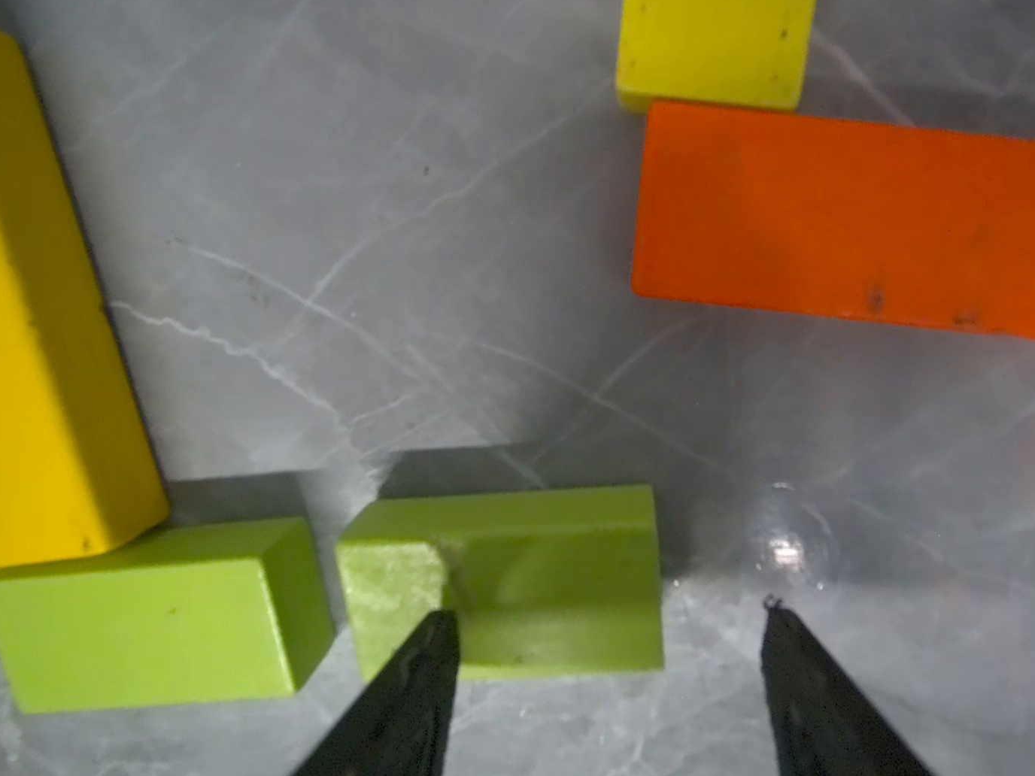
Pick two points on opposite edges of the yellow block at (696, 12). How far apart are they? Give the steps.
Real size ≈ 2.9 cm
Edge pixels: (622, 12), (814, 12)
Apparent size = 814 - 622 = 192 px
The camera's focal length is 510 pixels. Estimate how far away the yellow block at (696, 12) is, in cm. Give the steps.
Distance from the camera = focal length · real size / apparent size = 510 · 2.9 / 192 = 7.7 cm
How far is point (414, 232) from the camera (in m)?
0.10
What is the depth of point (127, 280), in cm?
10.1
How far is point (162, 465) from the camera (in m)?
0.11
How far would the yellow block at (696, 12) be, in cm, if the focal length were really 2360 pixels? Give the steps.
Distance from the camera = focal length · real size / apparent size = 2360 · 2.9 / 192 = 35.6 cm
